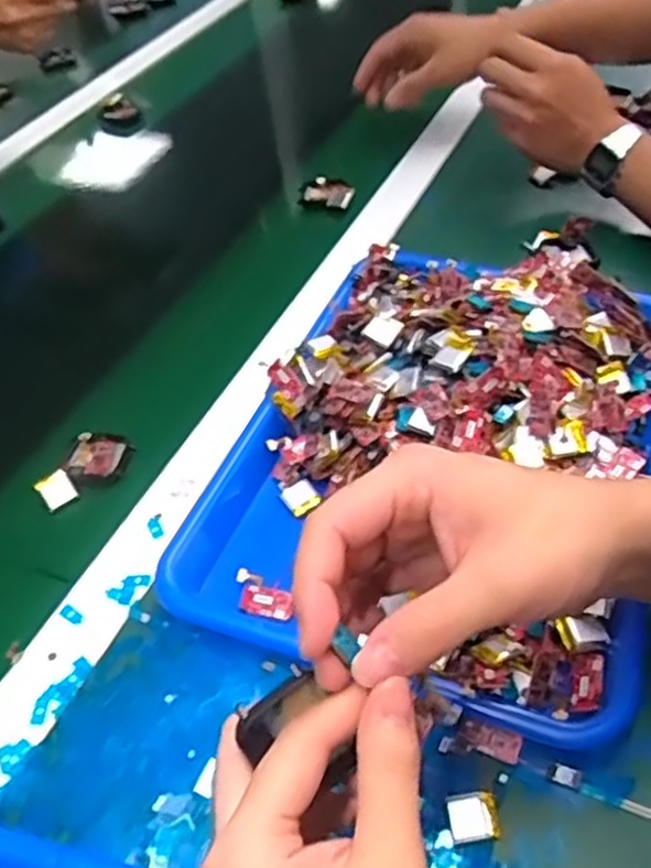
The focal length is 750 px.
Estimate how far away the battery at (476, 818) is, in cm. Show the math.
Opposite edges: (468, 792), (477, 842)
True span ≈ 2.2 cm
Span in the image = √((477 - 468)² + (842 - 792)²) = 51 px
Depth = focal length · true span / span in the image = 750 · 2.2 / 51 = 32.4 cm
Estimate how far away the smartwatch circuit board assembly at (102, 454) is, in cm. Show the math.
Opposite edges: (66, 458), (130, 458)
True span ≈ 4.3 cm
Span in the image = 130 - 66 = 64 px
Depth = focal length · true span / span in the image = 750 · 4.3 / 64 = 50.4 cm
